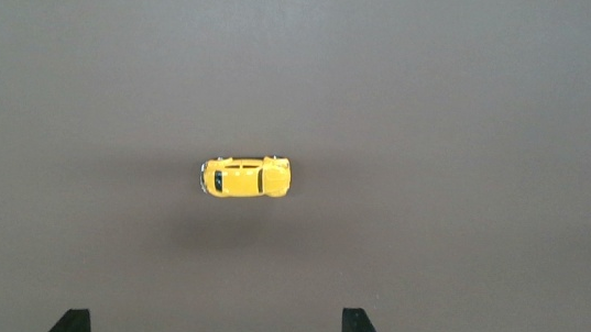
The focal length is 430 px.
1. Jaw opening for the yellow beetle car?
Around 4.6 centimeters, I'd say.
2. Give me a length estimate for the yellow beetle car.
About 10.8 centimeters.
